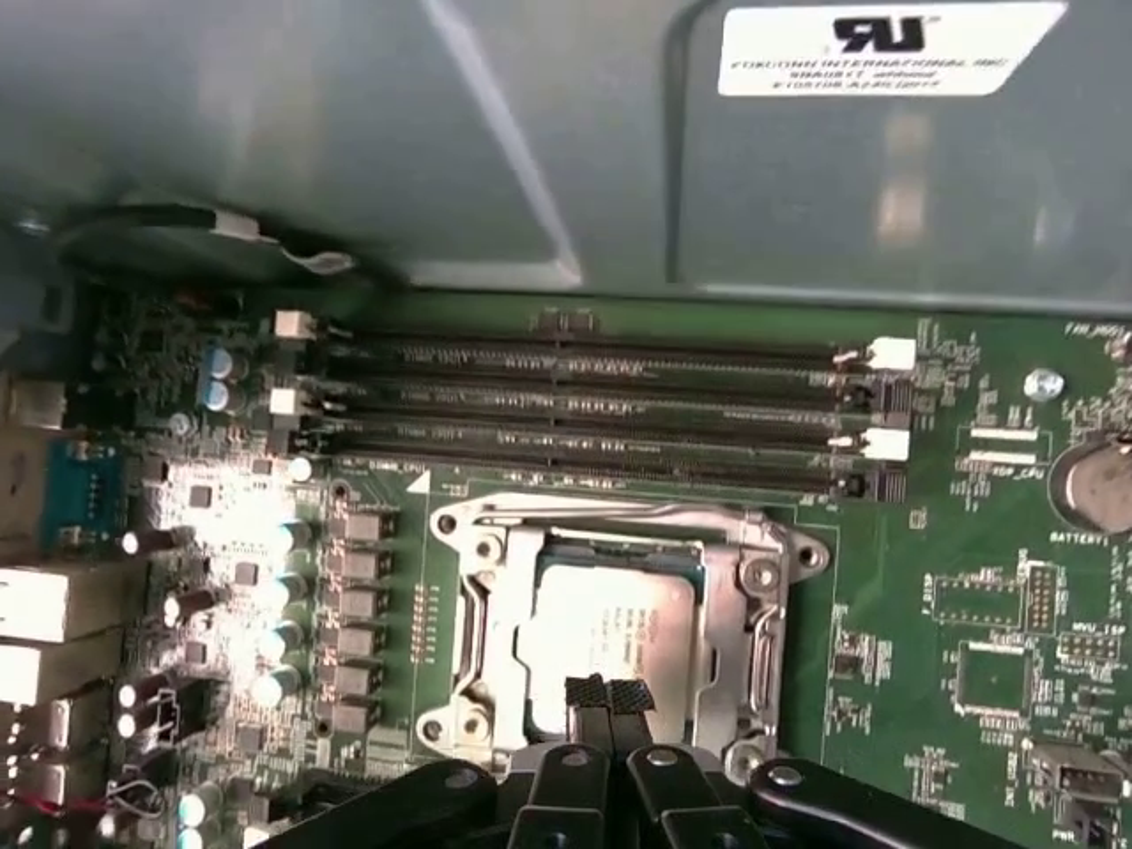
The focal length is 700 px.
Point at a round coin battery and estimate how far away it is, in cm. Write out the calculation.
Location: (1088, 483)
Edges: (1089, 439), (1089, 529)
Apparent size = 529 - 439 = 90 px
Actual size ≈ 2.1 cm
Distance from the camera = focal length * actual size / apparent size = 700 * 2.1 / 90 = 16.3 cm
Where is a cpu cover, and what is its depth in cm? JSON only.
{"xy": [764, 611], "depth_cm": 17.2}
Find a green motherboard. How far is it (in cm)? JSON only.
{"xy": [956, 604], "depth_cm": 17.0}
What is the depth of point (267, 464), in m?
0.20
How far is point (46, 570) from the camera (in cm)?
17.8
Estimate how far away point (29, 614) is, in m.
0.17
